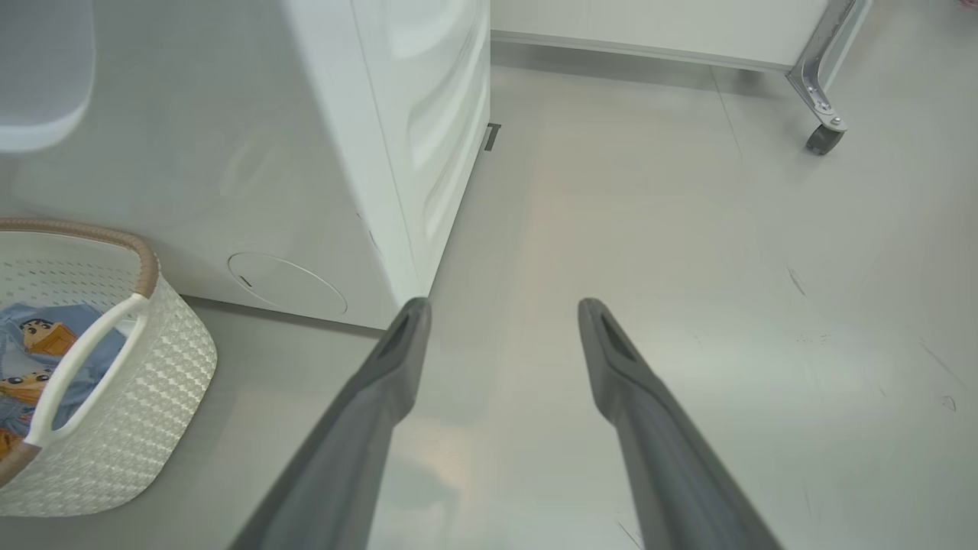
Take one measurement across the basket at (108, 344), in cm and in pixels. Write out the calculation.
Real size ≈ 23.1 cm
Endpoints: (108, 230), (108, 508)
Size in the image = 508 - 230 = 278 px
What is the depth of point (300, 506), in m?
0.053
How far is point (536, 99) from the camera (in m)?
0.746
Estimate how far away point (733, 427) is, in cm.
37.1
